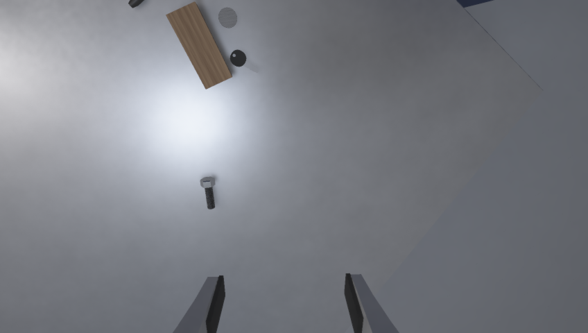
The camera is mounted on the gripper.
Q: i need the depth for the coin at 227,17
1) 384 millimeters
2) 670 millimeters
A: 1)
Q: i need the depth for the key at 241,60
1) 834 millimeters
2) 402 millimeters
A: 2)
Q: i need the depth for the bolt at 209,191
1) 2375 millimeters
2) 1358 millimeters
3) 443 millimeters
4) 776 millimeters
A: 3)
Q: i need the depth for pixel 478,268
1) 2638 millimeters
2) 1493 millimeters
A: 2)
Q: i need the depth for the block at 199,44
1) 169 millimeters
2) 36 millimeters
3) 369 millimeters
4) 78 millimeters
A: 3)
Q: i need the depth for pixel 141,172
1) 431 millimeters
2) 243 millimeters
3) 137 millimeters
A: 1)
